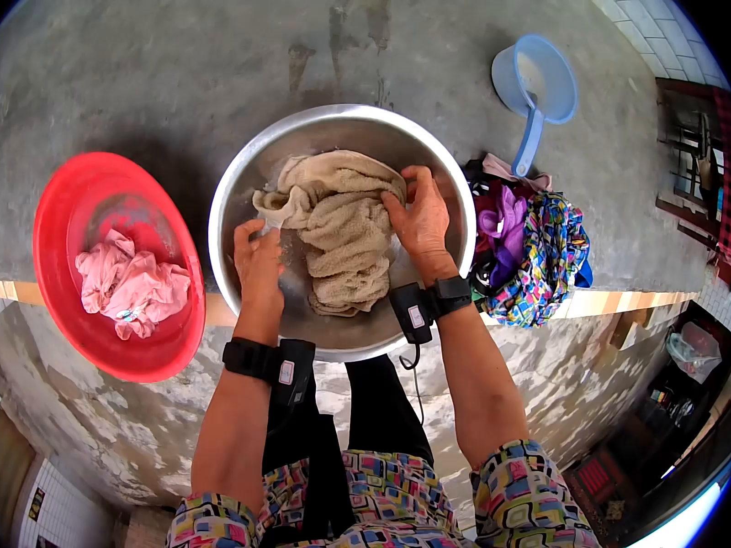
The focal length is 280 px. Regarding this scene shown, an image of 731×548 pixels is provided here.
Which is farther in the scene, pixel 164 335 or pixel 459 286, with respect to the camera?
pixel 164 335

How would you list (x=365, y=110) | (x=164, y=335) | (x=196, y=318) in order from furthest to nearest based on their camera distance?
(x=164, y=335) > (x=196, y=318) > (x=365, y=110)

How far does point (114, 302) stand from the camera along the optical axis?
30.0 cm

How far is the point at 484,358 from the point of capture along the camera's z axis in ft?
0.91

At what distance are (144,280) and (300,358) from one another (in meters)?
0.29

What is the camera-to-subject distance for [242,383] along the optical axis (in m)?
0.24

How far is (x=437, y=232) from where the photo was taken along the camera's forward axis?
1.081 ft

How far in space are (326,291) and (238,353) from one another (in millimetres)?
177

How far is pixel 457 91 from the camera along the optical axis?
0.38 m

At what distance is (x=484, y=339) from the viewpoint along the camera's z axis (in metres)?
0.28

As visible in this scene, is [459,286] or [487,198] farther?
[487,198]

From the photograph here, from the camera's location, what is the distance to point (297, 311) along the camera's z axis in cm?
43.1

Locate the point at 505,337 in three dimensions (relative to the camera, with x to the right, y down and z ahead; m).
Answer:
(0.689, 0.304, 1.231)

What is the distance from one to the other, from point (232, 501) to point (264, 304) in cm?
20.4

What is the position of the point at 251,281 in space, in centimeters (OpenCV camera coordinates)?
(-11.9, 0.8, 27.7)

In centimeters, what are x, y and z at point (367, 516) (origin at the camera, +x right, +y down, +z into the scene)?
(0.9, 29.2, 24.5)

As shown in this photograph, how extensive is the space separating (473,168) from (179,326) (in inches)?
21.86

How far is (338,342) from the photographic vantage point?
0.42 m

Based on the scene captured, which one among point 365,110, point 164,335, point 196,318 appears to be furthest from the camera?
point 164,335

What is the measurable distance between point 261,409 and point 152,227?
324 millimetres

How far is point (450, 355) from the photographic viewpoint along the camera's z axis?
0.987ft

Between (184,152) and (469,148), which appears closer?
(184,152)

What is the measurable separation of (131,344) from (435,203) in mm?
543
